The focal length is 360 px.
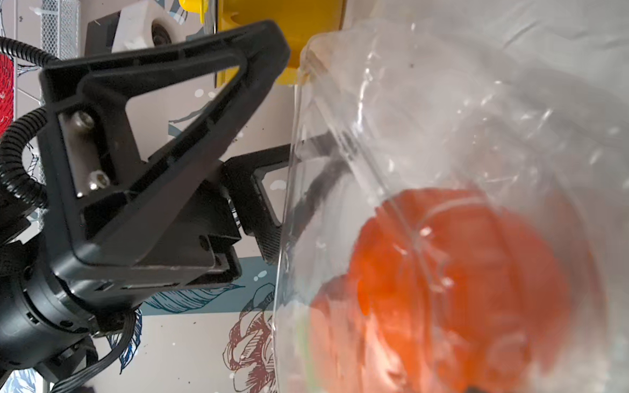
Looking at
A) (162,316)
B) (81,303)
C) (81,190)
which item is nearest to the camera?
(81,190)

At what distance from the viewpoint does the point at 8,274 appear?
15.3 centimetres

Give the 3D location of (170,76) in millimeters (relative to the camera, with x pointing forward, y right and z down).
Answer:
(113, -47, -36)

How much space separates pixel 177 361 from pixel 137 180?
56.6cm

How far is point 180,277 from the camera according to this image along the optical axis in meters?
0.143

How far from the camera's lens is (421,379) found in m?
0.107

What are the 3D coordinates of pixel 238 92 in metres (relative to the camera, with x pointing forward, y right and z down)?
(0.106, -0.023, -0.029)

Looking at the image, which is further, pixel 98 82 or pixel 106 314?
pixel 106 314

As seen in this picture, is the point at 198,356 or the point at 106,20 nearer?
the point at 106,20

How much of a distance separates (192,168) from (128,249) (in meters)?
0.029

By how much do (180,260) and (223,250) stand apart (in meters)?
0.065

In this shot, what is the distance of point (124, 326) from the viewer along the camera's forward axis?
164 mm

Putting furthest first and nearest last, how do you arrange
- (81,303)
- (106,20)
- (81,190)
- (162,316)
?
(162,316), (106,20), (81,303), (81,190)

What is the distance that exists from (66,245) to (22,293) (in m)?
0.093

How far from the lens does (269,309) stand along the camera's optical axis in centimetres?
61.2

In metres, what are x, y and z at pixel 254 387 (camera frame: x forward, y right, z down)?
(0.607, -0.105, 0.303)

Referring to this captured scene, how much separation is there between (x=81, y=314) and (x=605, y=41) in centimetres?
22.3

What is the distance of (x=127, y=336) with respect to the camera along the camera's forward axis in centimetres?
16.5

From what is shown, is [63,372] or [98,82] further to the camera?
[63,372]

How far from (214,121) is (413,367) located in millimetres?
89

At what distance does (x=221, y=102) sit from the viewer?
0.104 m

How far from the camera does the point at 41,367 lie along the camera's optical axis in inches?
7.00

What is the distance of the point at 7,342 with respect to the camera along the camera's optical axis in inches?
6.24
